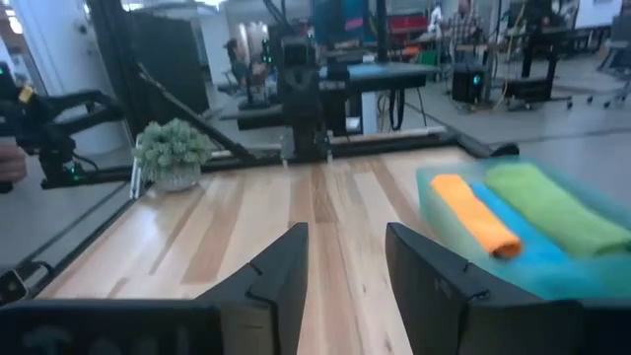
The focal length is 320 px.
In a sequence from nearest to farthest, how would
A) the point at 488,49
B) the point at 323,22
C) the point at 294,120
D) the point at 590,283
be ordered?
the point at 590,283
the point at 294,120
the point at 323,22
the point at 488,49

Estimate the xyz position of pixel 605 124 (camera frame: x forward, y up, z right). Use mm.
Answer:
(3338, 568, 3069)

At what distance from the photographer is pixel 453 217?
1.307 ft

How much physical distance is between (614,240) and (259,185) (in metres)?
0.526

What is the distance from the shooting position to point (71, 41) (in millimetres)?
3440

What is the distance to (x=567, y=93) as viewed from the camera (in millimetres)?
4441

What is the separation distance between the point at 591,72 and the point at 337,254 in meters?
5.662

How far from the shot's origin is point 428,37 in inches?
168.67

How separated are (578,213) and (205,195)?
573 mm

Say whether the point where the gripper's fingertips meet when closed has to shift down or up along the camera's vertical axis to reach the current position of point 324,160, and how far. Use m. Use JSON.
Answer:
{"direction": "up", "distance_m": 0.061}

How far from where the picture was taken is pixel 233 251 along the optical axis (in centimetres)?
43.0

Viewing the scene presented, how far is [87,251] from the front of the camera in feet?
1.493

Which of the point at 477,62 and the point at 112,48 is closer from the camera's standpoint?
the point at 112,48

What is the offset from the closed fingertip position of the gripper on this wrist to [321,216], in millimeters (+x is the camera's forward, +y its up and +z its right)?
(396, -42, -2)

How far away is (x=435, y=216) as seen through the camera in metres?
0.450

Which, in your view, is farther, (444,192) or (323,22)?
(323,22)

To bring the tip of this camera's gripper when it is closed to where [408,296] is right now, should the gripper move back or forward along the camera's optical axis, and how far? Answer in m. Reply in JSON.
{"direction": "back", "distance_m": 0.024}

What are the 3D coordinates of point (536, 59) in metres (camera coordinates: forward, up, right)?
(4.109, 1.549, 2.877)

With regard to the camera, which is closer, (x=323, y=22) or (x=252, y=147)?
(x=252, y=147)

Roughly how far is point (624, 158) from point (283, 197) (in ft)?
10.755

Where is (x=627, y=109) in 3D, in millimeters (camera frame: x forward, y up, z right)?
(3708, 804, 3657)

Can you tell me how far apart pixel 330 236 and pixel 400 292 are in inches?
14.36

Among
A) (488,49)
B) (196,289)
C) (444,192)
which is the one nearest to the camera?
(196,289)

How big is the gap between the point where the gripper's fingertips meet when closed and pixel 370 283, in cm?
27.2

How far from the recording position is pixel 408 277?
8.5 centimetres

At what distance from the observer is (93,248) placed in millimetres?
462

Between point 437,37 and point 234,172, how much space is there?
4410mm
